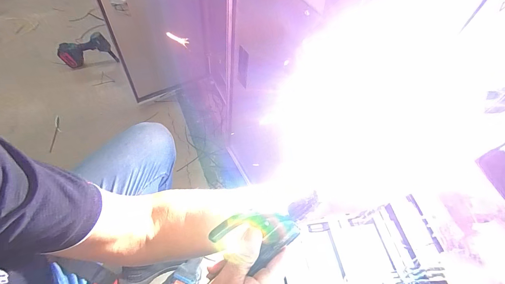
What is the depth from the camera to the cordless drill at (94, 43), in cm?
144.3
